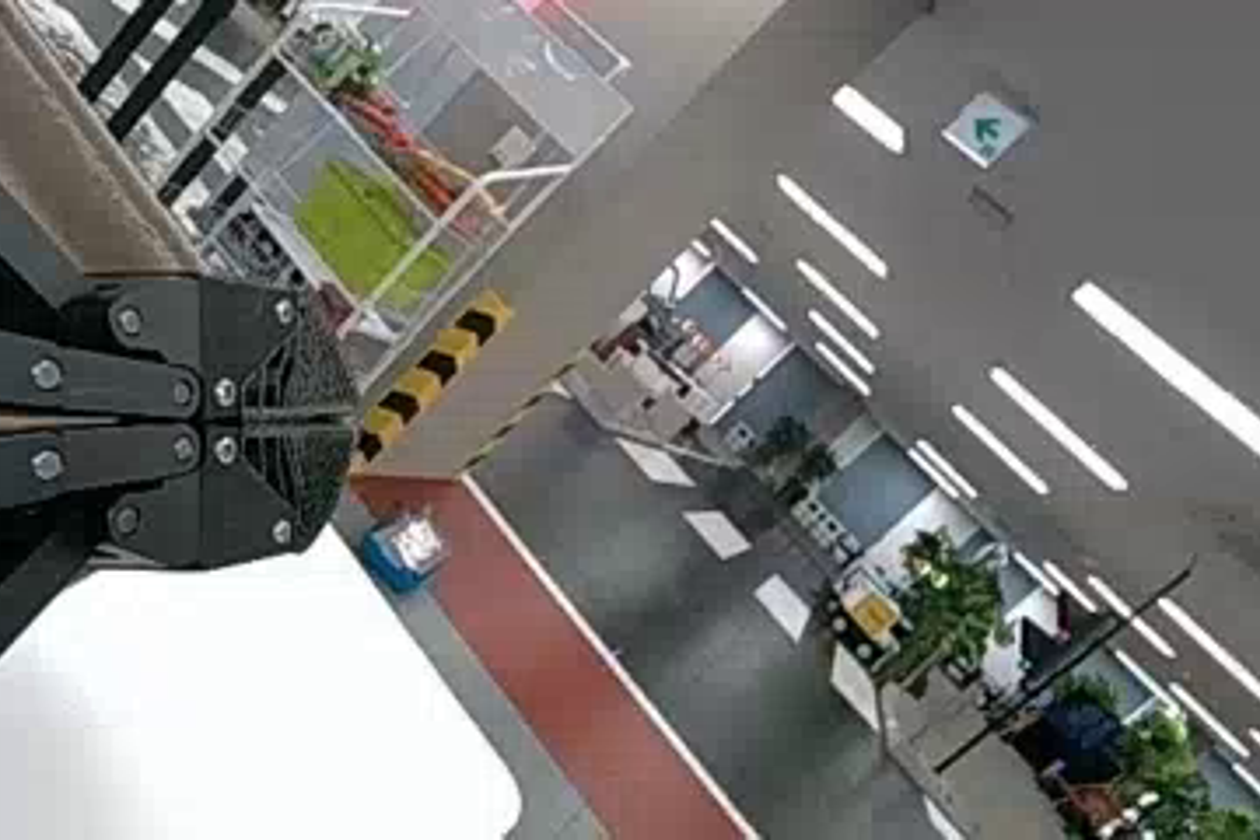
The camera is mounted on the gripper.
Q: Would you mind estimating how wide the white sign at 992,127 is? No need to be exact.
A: 0.2 m
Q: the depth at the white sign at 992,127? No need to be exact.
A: Approximately 3.0 m.
